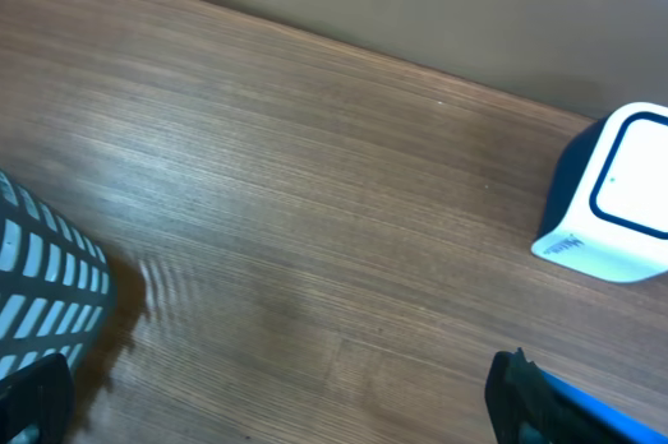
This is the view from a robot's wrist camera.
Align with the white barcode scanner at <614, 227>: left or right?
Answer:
right
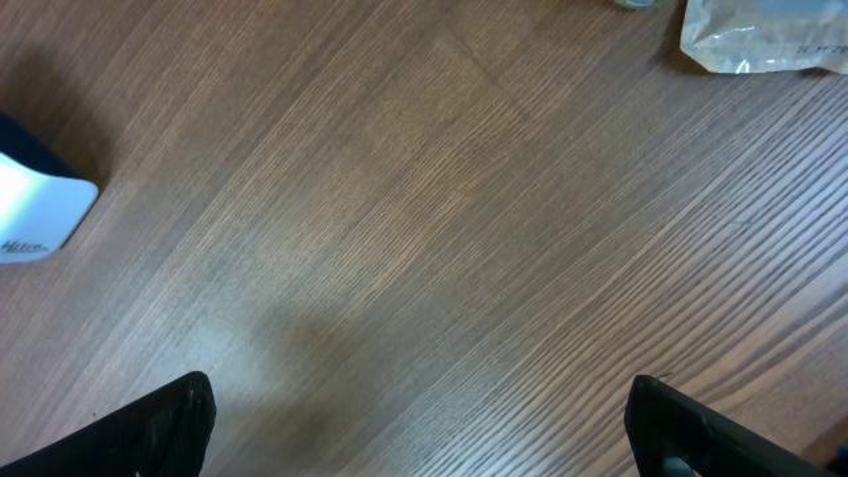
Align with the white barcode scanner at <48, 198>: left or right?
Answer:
left
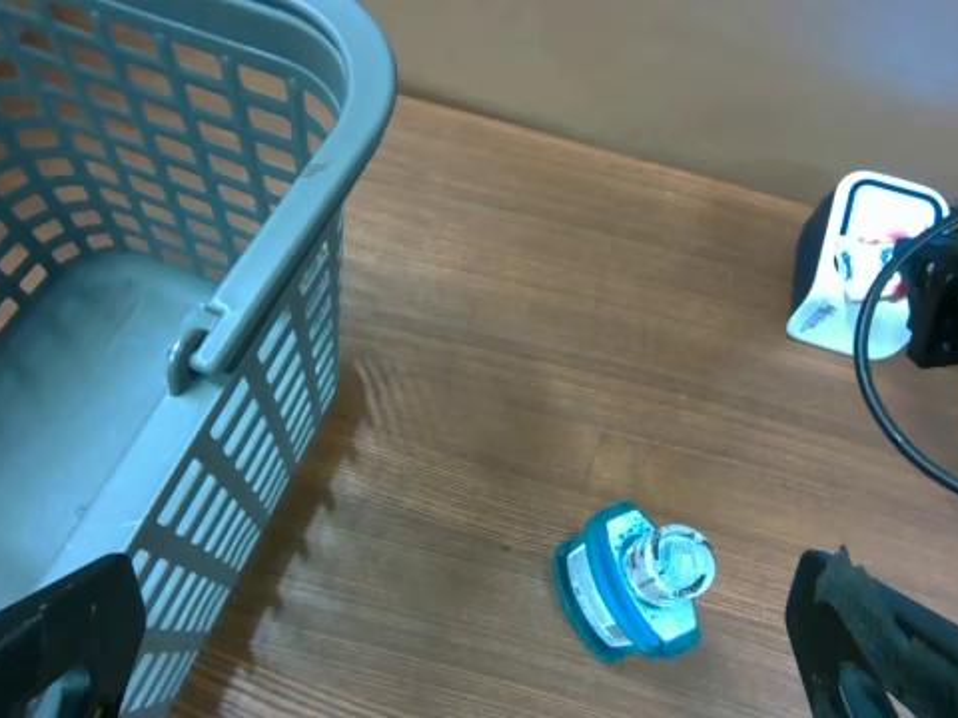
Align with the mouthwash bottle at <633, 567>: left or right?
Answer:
right
